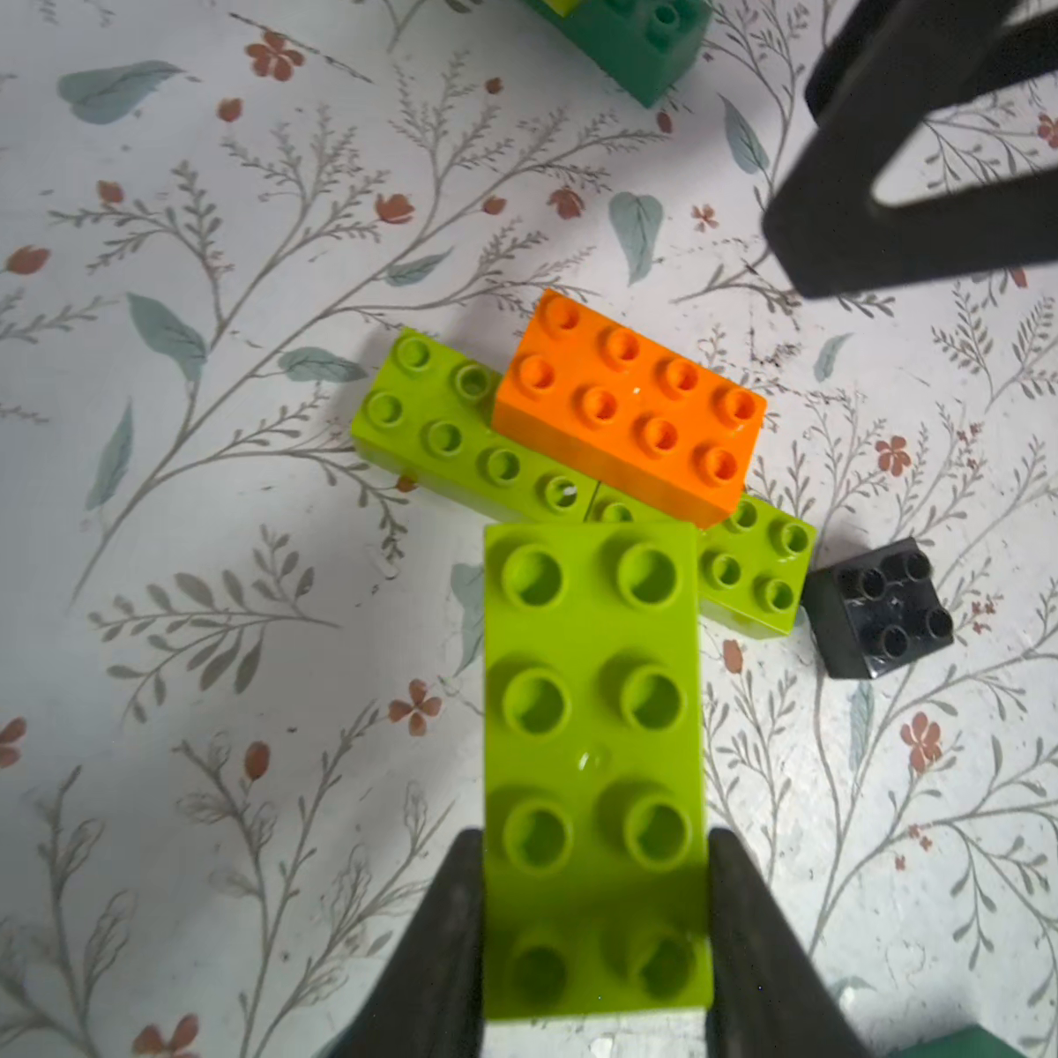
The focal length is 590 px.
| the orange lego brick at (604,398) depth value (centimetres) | 14.7 |
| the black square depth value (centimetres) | 16.8 |
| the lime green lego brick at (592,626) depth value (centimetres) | 8.7 |
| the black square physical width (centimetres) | 3.7 |
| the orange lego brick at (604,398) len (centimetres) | 6.2 |
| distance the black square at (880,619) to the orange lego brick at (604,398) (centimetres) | 9.8 |
